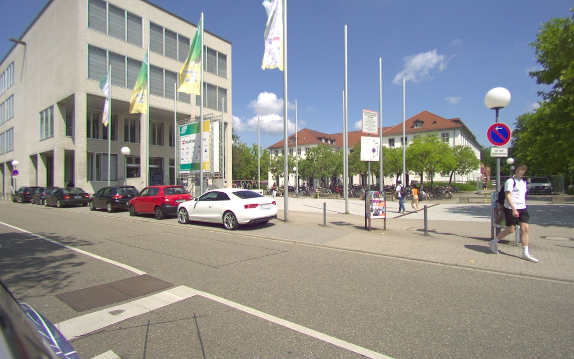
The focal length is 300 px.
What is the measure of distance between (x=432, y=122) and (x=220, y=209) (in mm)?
59024

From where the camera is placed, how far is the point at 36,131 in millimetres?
31837

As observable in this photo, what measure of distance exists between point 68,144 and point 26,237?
2427cm

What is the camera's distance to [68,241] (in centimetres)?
808

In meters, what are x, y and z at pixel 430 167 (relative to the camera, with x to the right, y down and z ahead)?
(14.72, -1.05, 29.56)

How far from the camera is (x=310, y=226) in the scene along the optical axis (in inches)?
409

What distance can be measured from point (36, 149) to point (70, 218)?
24.2 metres

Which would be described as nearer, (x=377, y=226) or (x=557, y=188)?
(x=377, y=226)

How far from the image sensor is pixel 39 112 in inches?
1233

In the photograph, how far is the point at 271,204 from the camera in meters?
10.4

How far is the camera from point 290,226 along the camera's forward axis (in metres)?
10.4

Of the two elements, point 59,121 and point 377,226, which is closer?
point 377,226

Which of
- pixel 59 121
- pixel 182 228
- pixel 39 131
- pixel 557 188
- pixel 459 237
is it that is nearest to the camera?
pixel 459 237

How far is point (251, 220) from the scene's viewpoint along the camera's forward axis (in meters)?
9.74

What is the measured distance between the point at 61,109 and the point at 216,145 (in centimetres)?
2034

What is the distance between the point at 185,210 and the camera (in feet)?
38.6

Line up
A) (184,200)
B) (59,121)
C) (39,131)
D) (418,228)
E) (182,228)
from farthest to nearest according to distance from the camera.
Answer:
(39,131), (59,121), (184,200), (182,228), (418,228)

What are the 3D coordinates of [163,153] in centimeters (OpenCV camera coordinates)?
(-1451, -292, 3650)

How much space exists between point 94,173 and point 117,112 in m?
6.57

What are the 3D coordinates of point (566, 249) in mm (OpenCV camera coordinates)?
(6094, 1476, 6392)

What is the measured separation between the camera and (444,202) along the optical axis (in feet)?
76.8

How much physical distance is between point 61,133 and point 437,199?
35326 mm
